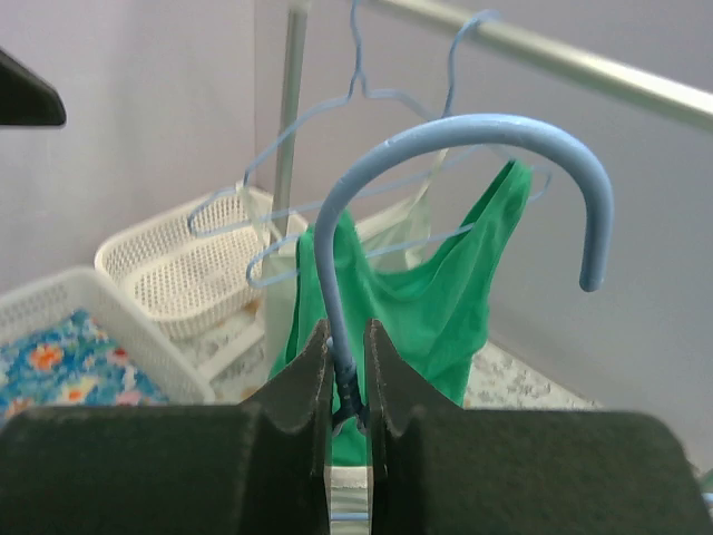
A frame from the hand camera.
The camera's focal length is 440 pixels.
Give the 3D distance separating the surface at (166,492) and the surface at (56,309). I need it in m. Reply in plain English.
I get 0.769 m.
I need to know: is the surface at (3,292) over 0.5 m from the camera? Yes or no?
yes
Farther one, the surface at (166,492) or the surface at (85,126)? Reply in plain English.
The surface at (85,126) is further away.
